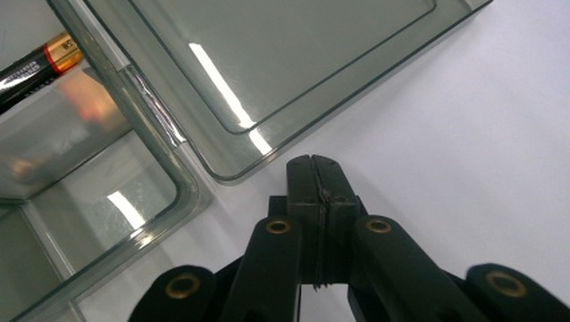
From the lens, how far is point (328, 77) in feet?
0.410

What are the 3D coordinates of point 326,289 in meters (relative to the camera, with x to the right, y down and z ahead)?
(0.016, 0.048, 0.109)

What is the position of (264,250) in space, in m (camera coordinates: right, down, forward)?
(-0.004, 0.020, 0.064)

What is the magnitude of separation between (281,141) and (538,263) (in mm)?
111

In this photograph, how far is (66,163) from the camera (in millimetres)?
114

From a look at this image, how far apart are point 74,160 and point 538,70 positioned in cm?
19.8

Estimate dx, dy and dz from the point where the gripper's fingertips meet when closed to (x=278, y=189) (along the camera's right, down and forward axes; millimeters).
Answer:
(-11, 5, 3)

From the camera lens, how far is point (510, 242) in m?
0.114

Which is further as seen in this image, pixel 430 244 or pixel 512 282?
pixel 430 244

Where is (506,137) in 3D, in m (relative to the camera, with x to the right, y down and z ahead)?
(0.092, -0.010, 0.121)

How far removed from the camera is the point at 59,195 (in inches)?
4.67

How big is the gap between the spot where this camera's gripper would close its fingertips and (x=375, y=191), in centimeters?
2.9

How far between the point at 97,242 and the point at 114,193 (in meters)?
0.020

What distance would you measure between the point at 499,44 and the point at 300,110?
0.093 metres

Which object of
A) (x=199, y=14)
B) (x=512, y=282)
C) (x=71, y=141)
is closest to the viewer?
(x=512, y=282)

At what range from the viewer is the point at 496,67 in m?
0.126

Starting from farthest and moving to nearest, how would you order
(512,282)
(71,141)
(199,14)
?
(199,14)
(71,141)
(512,282)

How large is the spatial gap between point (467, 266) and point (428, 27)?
10.1 cm

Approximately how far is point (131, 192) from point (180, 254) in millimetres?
33

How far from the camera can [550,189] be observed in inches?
4.62

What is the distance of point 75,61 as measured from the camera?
0.383 feet

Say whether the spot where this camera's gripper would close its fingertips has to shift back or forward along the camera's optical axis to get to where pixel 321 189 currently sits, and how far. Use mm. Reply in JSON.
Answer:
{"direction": "back", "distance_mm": 29}

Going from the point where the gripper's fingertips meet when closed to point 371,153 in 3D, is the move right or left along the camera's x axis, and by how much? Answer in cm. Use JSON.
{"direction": "right", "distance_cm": 2.7}

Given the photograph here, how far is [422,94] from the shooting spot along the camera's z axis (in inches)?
4.91

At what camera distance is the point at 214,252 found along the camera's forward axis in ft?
0.378

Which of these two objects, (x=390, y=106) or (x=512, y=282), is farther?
(x=390, y=106)
